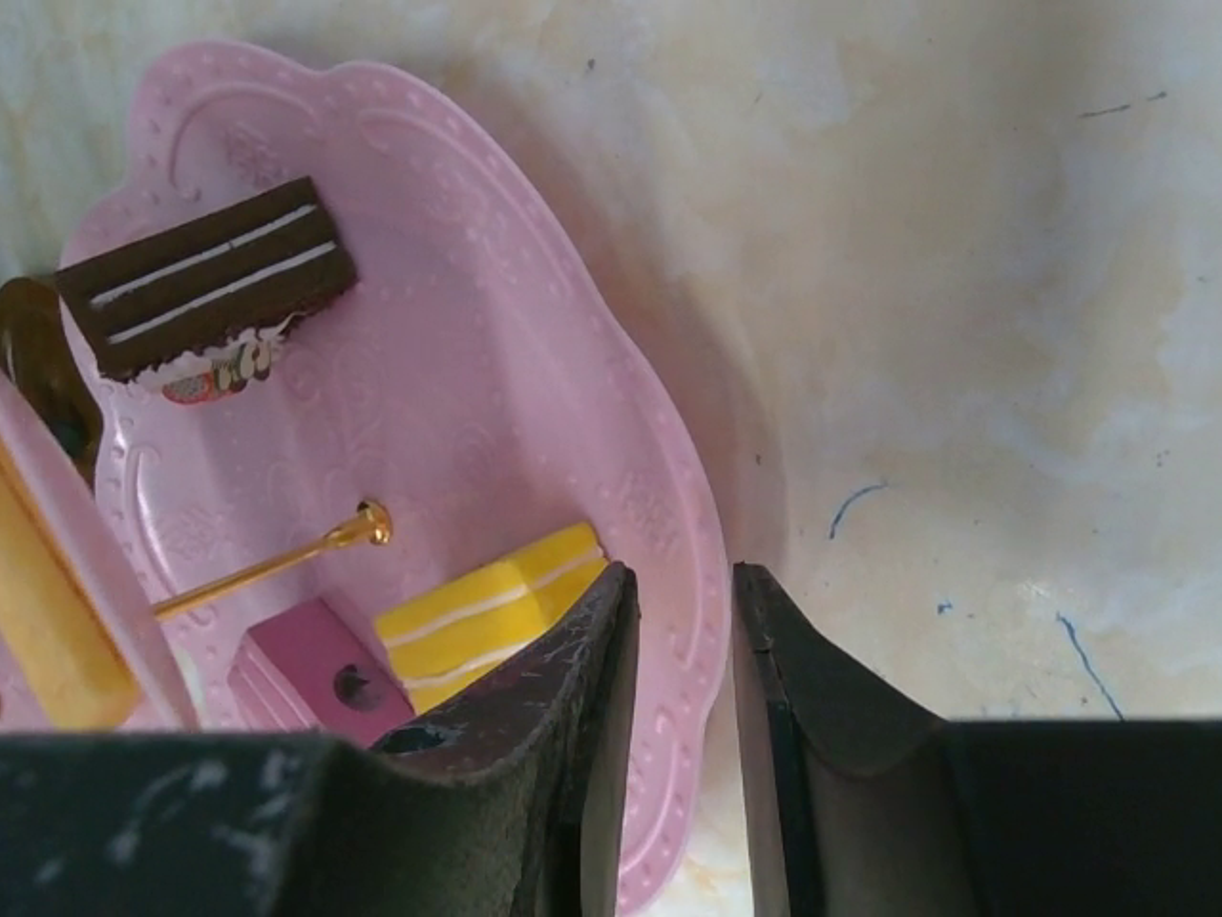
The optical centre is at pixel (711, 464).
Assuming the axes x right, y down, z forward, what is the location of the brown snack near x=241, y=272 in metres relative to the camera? -0.123, -0.050, 0.214
